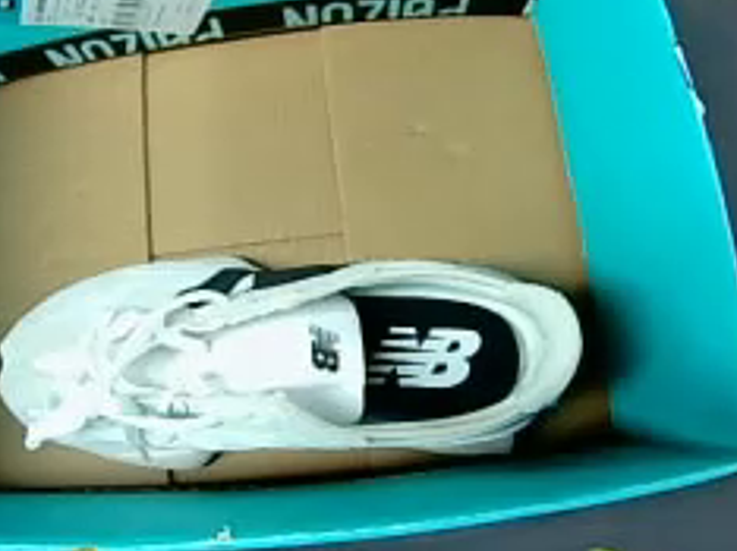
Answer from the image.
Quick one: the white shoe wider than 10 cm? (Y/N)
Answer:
N
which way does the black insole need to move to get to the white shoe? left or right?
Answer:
left
